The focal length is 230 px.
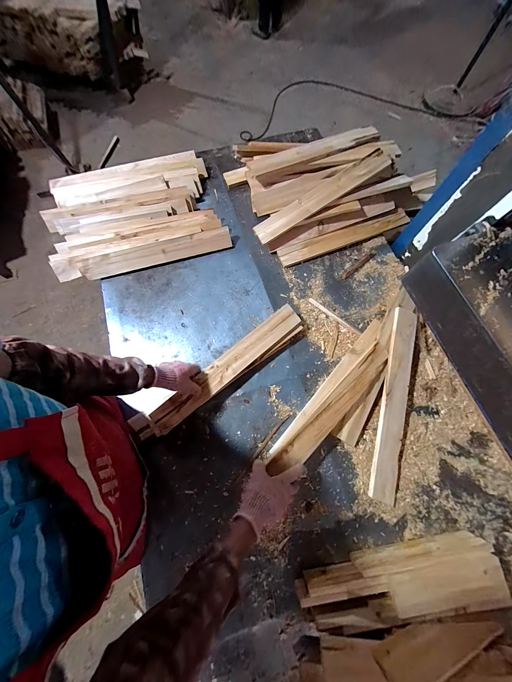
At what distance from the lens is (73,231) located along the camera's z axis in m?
0.78

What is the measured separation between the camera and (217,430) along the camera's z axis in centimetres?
64.0

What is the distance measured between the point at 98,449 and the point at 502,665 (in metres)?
0.82

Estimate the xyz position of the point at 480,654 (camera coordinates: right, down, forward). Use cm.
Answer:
(42.1, 58.8, 43.8)

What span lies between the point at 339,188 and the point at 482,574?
3.399 feet

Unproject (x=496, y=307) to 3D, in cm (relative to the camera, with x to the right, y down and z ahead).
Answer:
(49.0, -6.9, 47.6)

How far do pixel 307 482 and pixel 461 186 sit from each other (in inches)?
32.55

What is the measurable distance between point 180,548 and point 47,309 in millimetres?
1773

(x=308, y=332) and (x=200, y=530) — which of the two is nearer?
(x=200, y=530)

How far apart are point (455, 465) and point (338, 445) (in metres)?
0.31

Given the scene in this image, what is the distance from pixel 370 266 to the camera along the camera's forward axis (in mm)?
803

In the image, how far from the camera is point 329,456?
62.0 cm

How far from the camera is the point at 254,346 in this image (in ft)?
2.17

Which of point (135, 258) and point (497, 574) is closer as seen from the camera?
point (497, 574)

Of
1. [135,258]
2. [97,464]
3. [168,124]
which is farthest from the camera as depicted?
[168,124]

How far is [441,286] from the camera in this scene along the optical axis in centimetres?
52.8

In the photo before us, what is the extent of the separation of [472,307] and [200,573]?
2.280ft

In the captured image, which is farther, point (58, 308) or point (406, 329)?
point (58, 308)

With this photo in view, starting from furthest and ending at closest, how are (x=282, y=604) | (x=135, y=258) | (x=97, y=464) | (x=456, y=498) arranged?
(x=135, y=258) → (x=456, y=498) → (x=282, y=604) → (x=97, y=464)

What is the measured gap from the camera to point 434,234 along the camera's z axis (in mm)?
672

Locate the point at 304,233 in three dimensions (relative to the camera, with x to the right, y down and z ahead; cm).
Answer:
(16.8, -36.9, 80.2)

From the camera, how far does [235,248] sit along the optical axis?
81.6cm

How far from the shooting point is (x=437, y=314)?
549 millimetres
